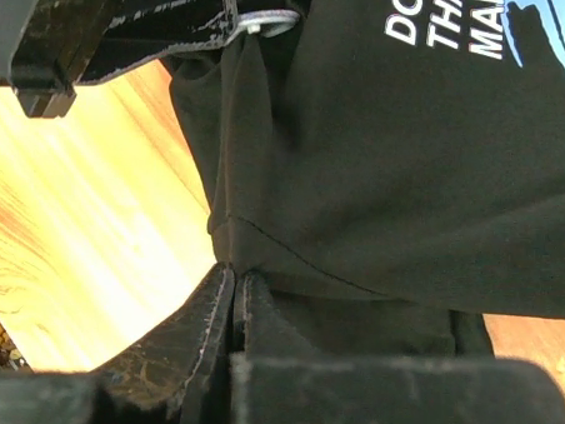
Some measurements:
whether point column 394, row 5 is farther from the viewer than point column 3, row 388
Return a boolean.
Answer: true
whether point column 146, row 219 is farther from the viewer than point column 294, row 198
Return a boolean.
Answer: true
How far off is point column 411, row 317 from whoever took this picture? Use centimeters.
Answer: 20.3 centimetres
